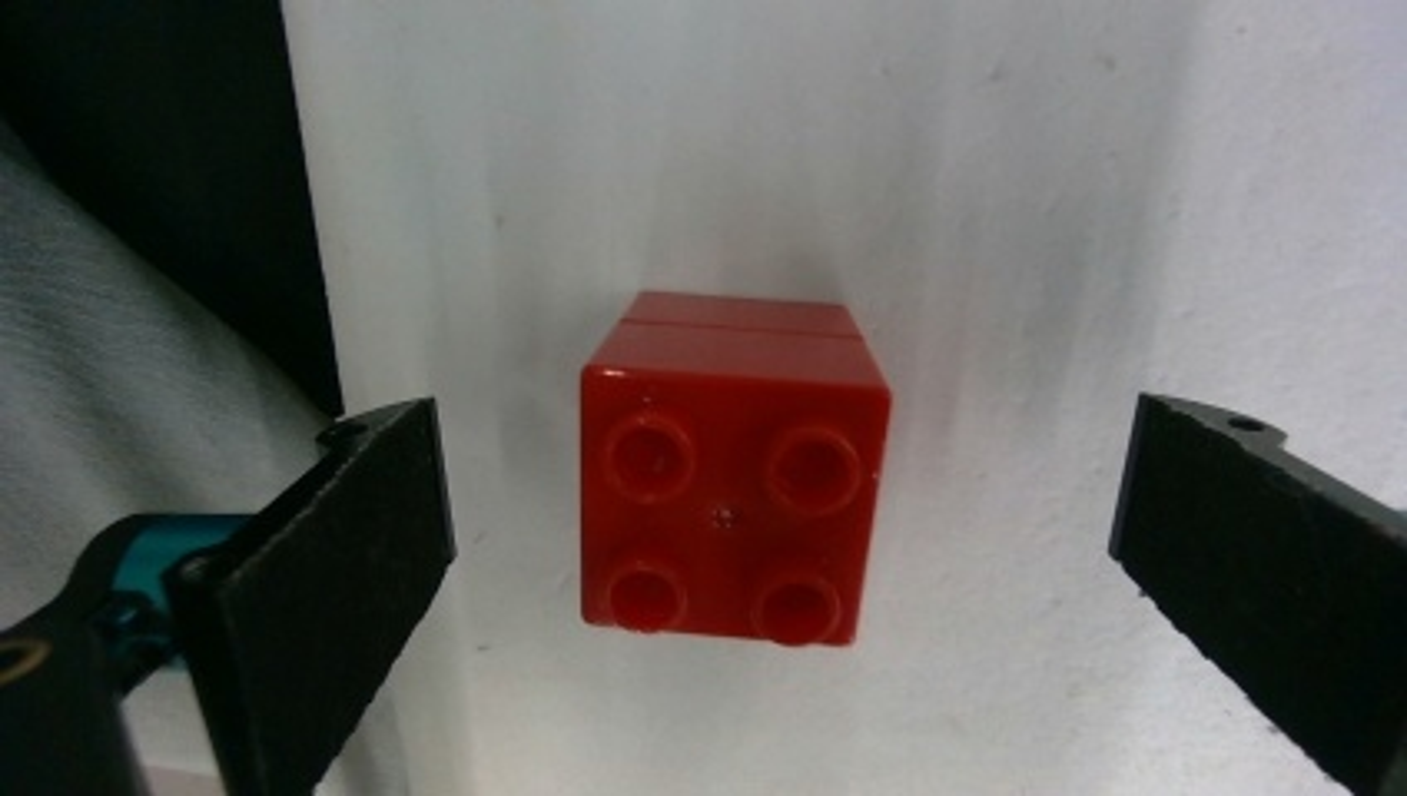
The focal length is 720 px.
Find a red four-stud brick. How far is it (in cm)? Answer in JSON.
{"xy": [725, 485], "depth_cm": 7.5}
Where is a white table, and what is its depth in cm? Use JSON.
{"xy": [997, 200], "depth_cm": 10.3}
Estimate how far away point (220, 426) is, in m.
0.215
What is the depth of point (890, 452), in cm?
11.6
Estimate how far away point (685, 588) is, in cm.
7.8
